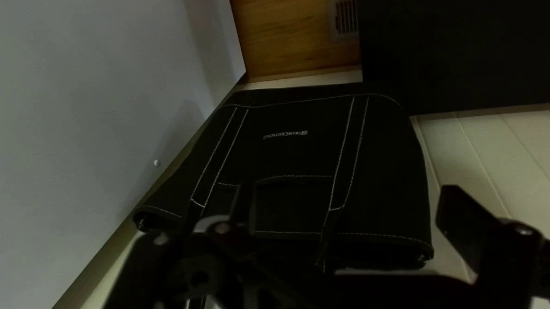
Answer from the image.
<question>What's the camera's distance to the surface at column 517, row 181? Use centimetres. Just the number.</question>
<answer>56.0</answer>
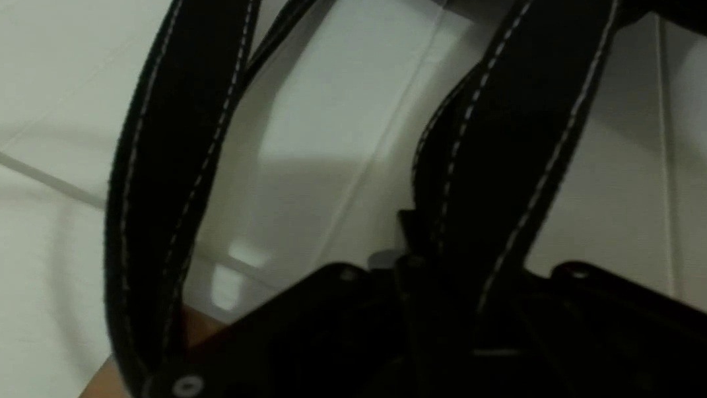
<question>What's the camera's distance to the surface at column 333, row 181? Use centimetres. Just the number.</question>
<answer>25.5</answer>
